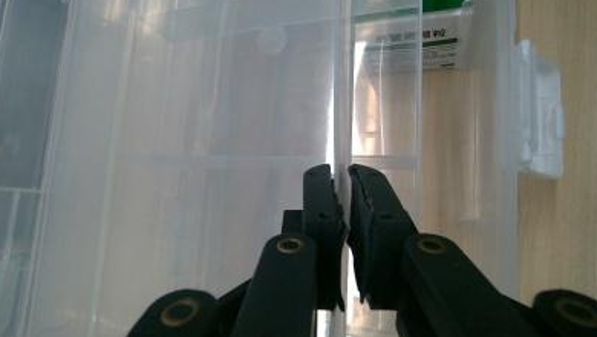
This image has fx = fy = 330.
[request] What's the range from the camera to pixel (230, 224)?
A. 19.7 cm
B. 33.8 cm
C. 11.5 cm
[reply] A
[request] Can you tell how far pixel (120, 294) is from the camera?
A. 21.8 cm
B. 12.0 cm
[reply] A
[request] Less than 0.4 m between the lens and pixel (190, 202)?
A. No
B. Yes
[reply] B
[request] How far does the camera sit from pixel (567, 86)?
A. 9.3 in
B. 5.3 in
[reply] A
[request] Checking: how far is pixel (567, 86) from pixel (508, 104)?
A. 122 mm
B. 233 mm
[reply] A
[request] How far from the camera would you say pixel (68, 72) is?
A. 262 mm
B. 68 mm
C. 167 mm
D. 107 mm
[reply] A
